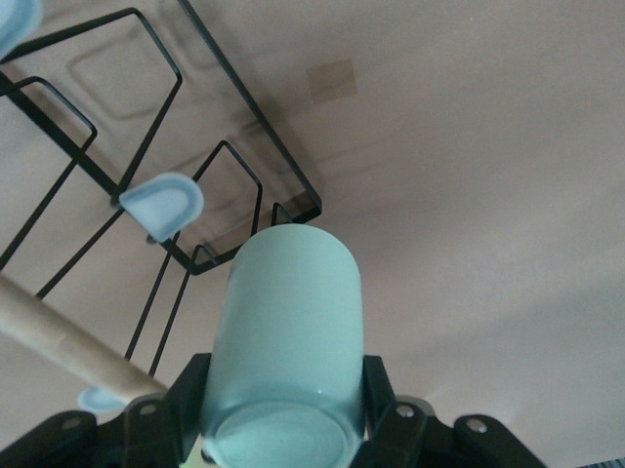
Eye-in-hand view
| the rod seen at (62, 339) depth | 5.1 inches. |
| the cup seen at (289, 323) camera depth | 5.5 inches. |
| estimated depth of point (529, 163) | 11.3 inches. |
| depth order point (378, 352) vs the peg seen at (161, 206) - farther | Point (378, 352). |
